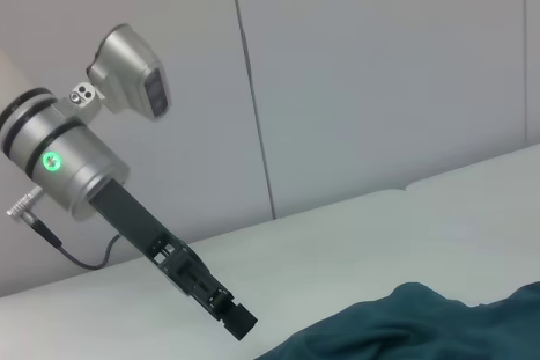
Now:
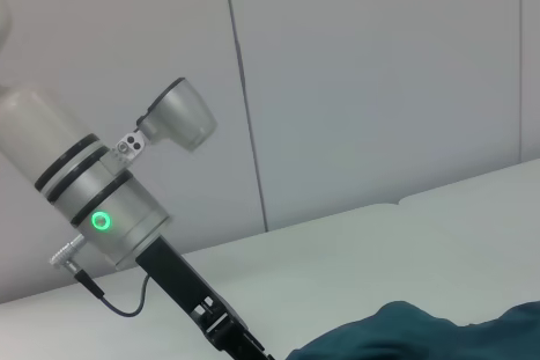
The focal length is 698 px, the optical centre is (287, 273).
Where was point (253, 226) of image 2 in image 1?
[260, 214]
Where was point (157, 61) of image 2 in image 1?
[164, 50]
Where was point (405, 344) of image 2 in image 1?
[414, 324]
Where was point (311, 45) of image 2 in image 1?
[316, 32]
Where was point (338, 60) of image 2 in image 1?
[343, 47]
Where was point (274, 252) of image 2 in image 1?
[282, 239]
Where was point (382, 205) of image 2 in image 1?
[388, 191]
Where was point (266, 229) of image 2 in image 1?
[274, 217]
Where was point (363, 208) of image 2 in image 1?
[370, 195]
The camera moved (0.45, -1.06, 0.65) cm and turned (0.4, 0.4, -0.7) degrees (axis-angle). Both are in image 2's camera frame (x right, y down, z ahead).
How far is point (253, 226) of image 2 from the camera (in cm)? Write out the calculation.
Same point in image 1: (260, 214)
Lens distortion: small
Without the rotation = (260, 214) rotated by (-0.4, -0.4, 0.7) degrees = (256, 219)
Disparity in y = 219 - 226 = -7 px, too small to triangulate
Depth by eye ≈ 90.7 cm
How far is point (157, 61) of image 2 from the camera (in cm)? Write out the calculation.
Same point in image 1: (164, 50)
Lens distortion: small
Without the rotation = (164, 50) rotated by (-0.4, -0.4, 0.7) degrees = (162, 54)
Disparity in y = 54 - 61 = -7 px, too small to triangulate
Depth by eye ≈ 79.2 cm
